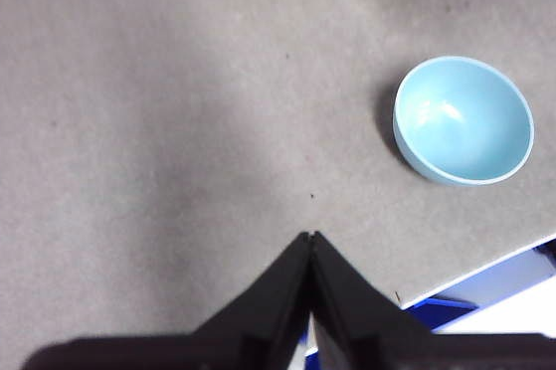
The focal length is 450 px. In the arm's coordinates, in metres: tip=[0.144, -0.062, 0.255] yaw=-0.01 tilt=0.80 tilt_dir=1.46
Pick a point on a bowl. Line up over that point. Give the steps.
Bowl: pixel (463, 119)
Where the gripper would land: (277, 332)
Offset right in the image: about 0.170 m
Offset up in the image: about 0.188 m
Image right, in the arm's axes = (cos(yaw), sin(yaw)) = (cos(-0.01), sin(-0.01)) = (1.000, -0.010)
Image up, in the arm's axes = (-sin(yaw), cos(yaw)) = (0.010, 1.000)
Move = offset right * image right + offset up * image up = 0.170 * (1.000, -0.010) + 0.188 * (0.010, 1.000) = (0.172, 0.186) m
New position = tip + move = (0.144, -0.062) + (0.172, 0.186) = (0.316, 0.124) m
Length of the move = sqrt(0.172^2 + 0.186^2) = 0.253 m
Already lined up (within 0.02 m)? 0.253 >= 0.02, so no
